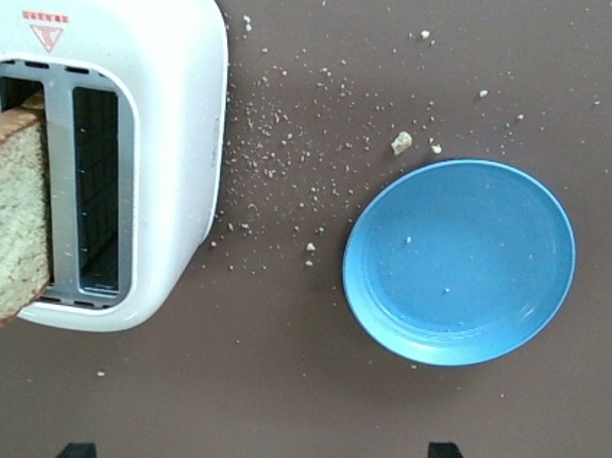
### The blue plate located at (460, 263) from the toaster located at (171, 64), distance in cm?
31.3 cm.

### For the blue plate, is its width over 30 cm?
Nope.

### What depth does the camera see the toaster at in cm?
30.6 cm.

